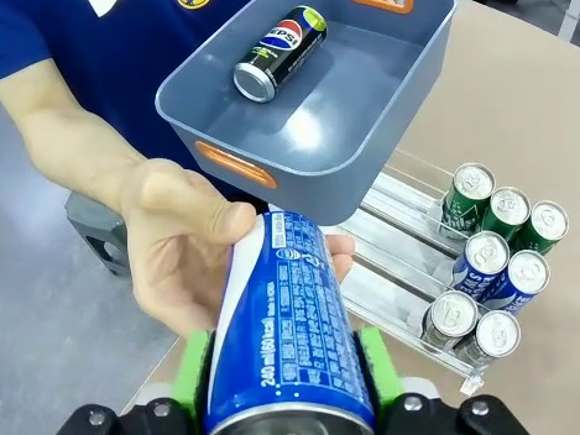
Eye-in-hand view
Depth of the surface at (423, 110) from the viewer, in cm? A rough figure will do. About 73 centimetres.
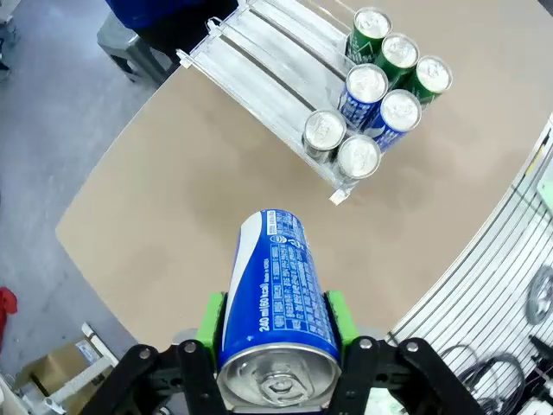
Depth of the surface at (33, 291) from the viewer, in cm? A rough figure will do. About 148 centimetres.
